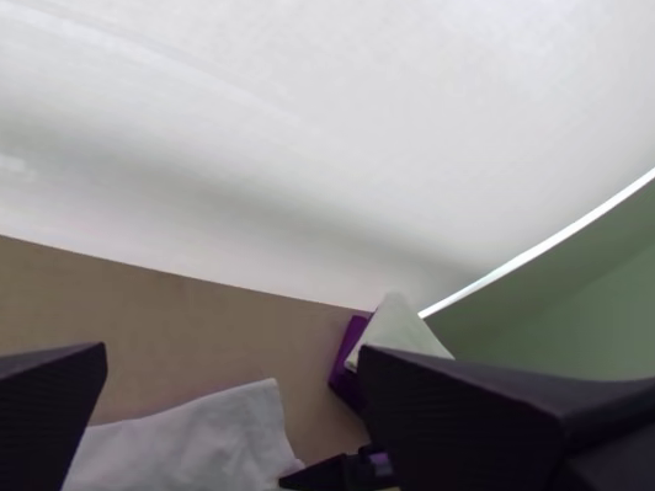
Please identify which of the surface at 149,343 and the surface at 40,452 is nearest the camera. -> The surface at 40,452
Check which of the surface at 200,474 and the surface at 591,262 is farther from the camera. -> The surface at 591,262
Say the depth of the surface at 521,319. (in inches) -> 75.4 in
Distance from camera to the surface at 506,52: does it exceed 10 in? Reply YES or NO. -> YES
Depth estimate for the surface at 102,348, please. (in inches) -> 3.6 in
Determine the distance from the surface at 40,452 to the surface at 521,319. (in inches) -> 84.3 in
